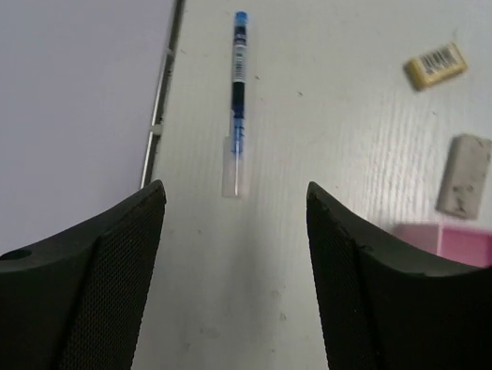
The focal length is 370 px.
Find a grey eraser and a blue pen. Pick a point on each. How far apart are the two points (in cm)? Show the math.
Grey eraser: at (464, 175), depth ≈ 23.8 cm
Blue pen: at (238, 98), depth ≈ 27.2 cm
Gap across the image ≈ 15.8 cm
Depth gap = 27.2 - 23.8 = 3.4 cm
Straight-line distance = √(gap across the image² + depth gap²) = √(15.8² + 3.4²) = 16.2 cm
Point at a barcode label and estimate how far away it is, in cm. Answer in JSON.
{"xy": [435, 66], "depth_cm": 25.1}
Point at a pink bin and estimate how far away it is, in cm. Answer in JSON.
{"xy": [474, 243], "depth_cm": 23.6}
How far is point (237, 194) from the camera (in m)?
0.27
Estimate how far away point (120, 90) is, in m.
0.29
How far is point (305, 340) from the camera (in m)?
0.24
